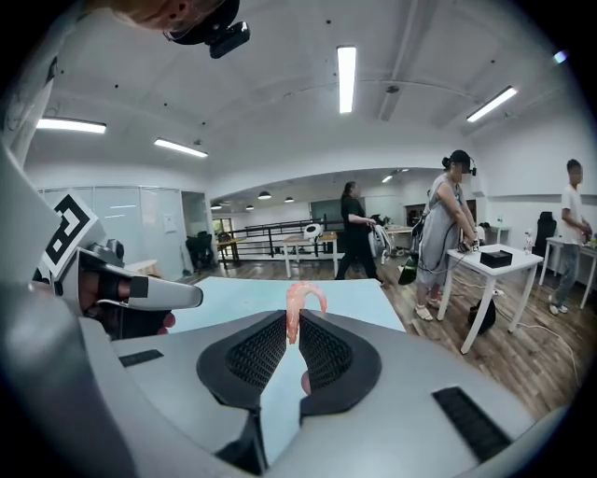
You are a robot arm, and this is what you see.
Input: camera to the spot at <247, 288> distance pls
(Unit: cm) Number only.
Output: 77.9
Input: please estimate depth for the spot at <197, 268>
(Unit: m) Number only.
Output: 3.286
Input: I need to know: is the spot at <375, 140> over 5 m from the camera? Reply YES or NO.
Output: NO.
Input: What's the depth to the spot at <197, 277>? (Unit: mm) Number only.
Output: 2843
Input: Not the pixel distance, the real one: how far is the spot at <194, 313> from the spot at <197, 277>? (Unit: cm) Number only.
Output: 302.0
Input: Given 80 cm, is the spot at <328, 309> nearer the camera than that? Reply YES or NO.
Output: YES.
